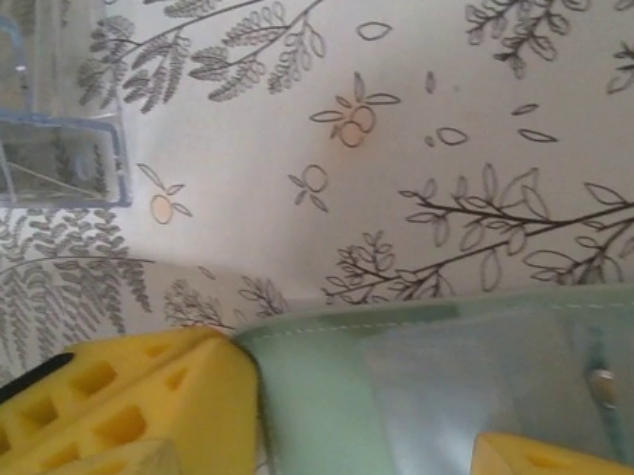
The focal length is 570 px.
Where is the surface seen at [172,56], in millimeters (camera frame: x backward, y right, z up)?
(-134, -34, 42)

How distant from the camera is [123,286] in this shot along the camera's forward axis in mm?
168

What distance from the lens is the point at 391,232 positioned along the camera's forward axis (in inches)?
4.22

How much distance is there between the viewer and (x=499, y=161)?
0.301ft

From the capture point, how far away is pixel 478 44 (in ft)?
0.29

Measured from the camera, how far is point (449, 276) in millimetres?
102

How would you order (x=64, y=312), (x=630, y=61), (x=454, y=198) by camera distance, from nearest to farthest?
(x=630, y=61)
(x=454, y=198)
(x=64, y=312)

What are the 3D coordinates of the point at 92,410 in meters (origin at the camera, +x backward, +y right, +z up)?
(-0.115, -0.046, -0.035)

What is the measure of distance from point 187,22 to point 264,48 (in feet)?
0.08

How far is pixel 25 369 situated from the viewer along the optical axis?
227mm

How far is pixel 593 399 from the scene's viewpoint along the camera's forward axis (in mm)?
86

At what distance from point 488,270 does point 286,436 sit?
0.208ft

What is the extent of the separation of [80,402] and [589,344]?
0.10m

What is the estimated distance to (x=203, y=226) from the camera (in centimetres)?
14.0

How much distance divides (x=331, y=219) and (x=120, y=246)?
3.07 inches

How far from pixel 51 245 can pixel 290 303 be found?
0.10 meters

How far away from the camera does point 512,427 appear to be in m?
0.09

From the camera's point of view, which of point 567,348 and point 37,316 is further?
point 37,316

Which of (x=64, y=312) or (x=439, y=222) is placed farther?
(x=64, y=312)

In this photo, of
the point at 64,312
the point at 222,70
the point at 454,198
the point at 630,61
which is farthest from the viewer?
the point at 64,312

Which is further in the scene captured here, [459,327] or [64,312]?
[64,312]

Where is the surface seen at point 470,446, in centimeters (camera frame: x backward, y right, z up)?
(-9.9, 2.7, -3.7)

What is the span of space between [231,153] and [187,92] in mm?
19
